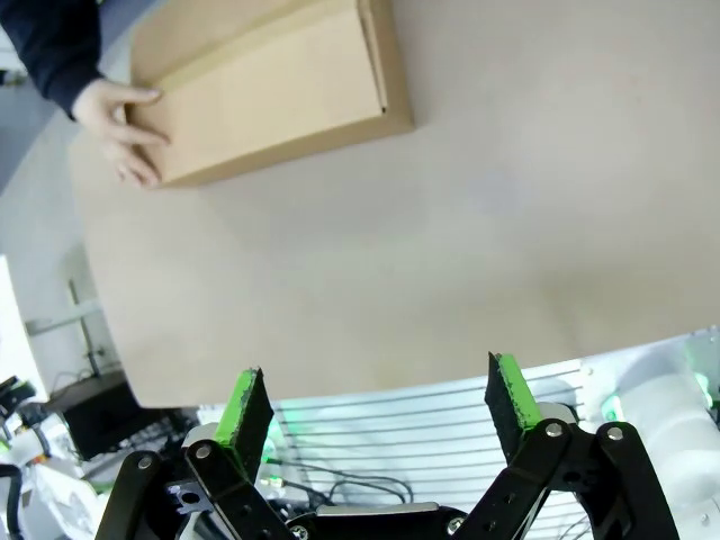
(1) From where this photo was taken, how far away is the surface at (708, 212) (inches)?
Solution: around 12.9 inches
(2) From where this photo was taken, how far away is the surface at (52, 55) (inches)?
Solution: around 14.8 inches
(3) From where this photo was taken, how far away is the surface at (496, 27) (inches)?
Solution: around 14.9 inches
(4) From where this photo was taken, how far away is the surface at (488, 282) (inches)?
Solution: around 17.6 inches
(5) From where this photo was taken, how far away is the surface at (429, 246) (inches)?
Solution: around 18.4 inches
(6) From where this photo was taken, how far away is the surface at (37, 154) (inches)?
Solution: around 85.7 inches
